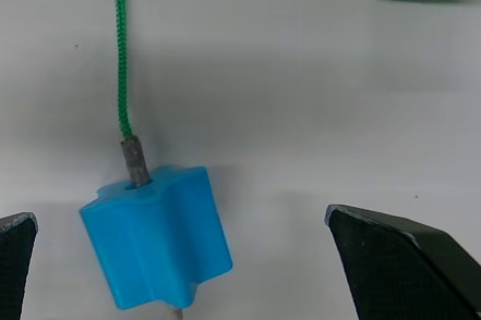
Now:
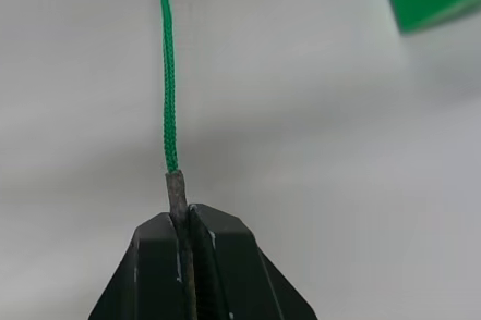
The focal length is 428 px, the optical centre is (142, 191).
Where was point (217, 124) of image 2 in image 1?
[139, 36]
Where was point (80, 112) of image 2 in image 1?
out of view
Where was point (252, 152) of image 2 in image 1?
[165, 78]
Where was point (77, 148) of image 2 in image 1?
out of view
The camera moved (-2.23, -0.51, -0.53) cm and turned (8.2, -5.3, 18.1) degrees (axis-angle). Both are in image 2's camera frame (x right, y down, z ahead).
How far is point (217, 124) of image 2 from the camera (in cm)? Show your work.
Same point in image 1: (139, 36)
Lens distortion: small
With the camera's turn undone = (139, 36) rotated by (-8.2, 5.3, -18.1) degrees = (141, 104)
Disparity in x = 141 - 217 = -76 px
Pixels from centre = 141 - 142 = -1 px
Depth = (focal length * move right - pixels from centre * move ahead) / disparity = (428 * (-2.23) - (-1) * (-0.53)) / (-76) = (-954.44 - 0.53) / (-76) = -954.97 / (-76) = 12.6 cm
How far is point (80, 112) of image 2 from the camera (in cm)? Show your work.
Same point in image 1: out of view, so can't triangulate
Depth: about 12.4 cm
